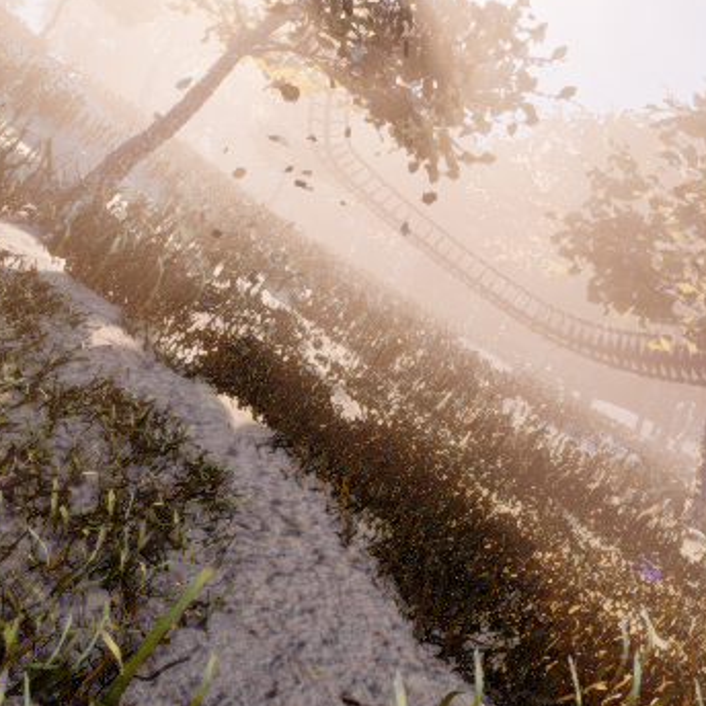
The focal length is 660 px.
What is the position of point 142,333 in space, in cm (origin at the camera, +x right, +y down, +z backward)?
(-319, -41, -1079)

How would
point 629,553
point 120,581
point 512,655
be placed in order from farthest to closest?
point 629,553, point 512,655, point 120,581

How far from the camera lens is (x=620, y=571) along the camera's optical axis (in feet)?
53.8

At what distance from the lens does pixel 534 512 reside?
15674 mm

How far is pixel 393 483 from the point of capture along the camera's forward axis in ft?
31.9

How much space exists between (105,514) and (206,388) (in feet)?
14.3

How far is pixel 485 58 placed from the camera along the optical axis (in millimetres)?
13744

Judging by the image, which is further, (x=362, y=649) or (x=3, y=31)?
(x=3, y=31)

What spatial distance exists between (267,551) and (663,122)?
81.4 ft

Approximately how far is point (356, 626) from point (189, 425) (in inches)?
131

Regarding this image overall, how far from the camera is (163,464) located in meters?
7.20

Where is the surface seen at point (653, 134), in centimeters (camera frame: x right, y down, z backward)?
(2621, -1896, -5212)

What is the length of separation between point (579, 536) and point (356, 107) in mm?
13468

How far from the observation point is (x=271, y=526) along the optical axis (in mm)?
7272

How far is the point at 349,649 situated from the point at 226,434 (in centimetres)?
368

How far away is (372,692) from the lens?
18.3 ft

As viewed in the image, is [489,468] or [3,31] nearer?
[489,468]

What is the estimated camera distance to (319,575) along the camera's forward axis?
6856 mm

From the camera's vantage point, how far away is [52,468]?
237 inches

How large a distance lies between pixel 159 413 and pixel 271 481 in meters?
1.55

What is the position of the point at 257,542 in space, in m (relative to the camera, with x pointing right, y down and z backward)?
(-0.84, 1.71, -6.79)

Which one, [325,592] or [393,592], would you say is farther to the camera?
[393,592]

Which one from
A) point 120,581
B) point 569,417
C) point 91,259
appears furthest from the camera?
point 569,417
